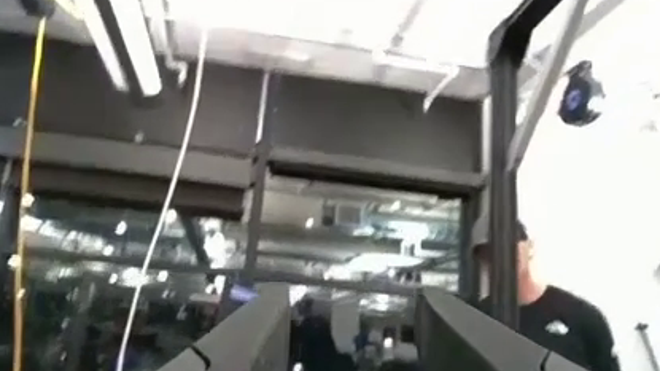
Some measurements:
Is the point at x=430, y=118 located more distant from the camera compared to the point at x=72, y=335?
Yes.
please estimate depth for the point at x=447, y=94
3.87 meters.
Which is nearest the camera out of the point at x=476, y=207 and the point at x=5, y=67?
The point at x=5, y=67.
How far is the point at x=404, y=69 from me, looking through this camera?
3.57 meters.
